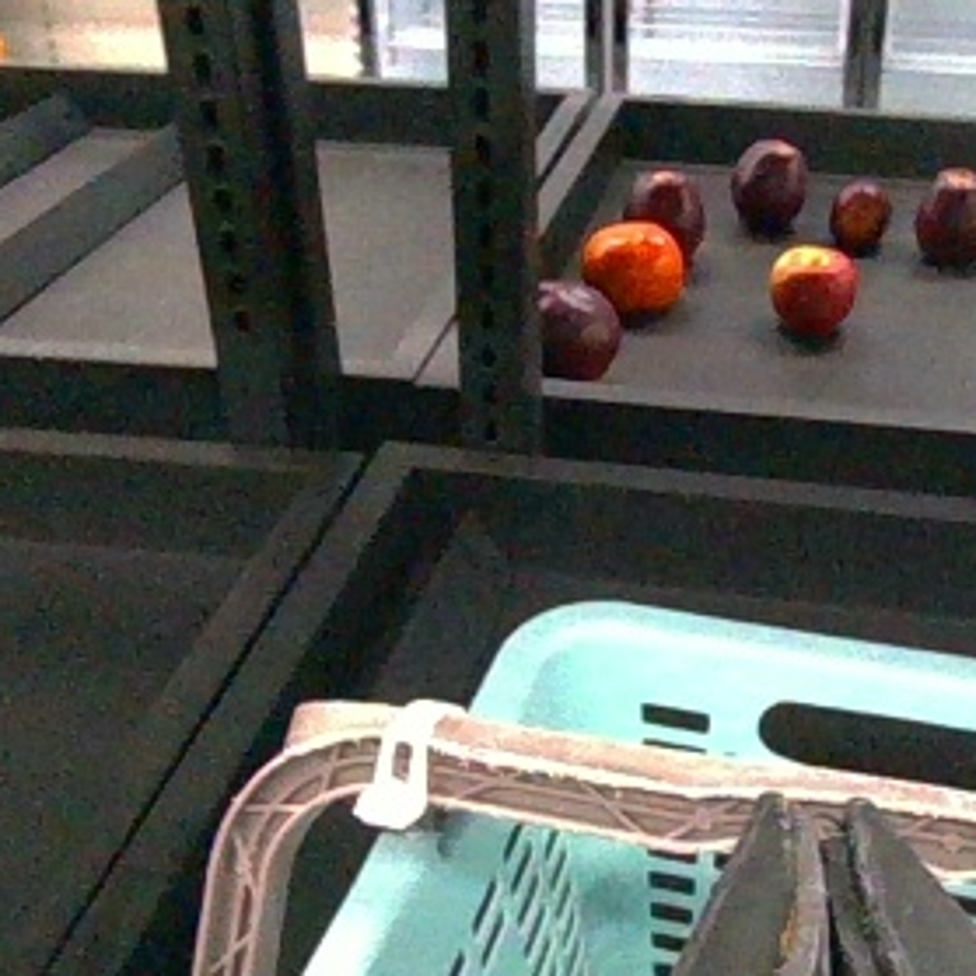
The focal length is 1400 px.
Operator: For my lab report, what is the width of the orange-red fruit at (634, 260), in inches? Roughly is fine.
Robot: It's about 4 inches across.
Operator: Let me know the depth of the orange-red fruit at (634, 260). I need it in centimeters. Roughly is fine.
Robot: 122 centimeters or so.
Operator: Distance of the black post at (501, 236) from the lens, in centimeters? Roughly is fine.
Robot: The black post at (501, 236) sits about 79 centimeters away.
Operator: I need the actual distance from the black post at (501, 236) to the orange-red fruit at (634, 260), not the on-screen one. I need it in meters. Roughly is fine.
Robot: approx 0.44 meters
